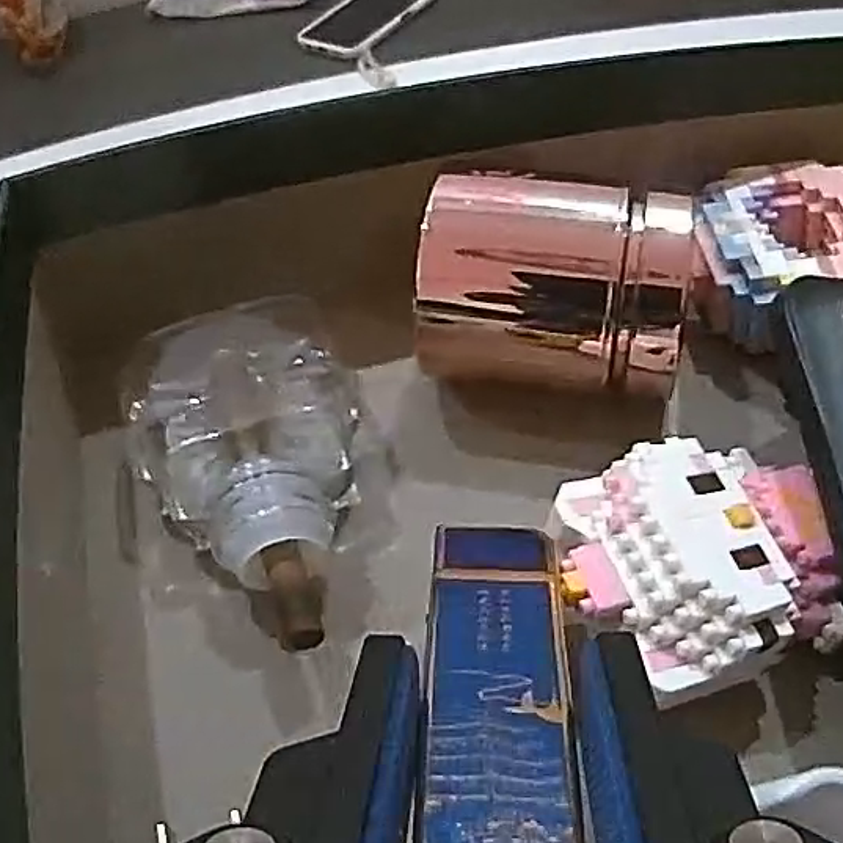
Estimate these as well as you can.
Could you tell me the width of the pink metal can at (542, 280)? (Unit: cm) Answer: 5.2
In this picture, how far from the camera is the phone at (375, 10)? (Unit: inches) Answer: 37.9
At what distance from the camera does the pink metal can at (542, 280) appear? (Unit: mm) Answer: 181
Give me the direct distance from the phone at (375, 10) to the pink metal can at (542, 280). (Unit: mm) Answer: 890
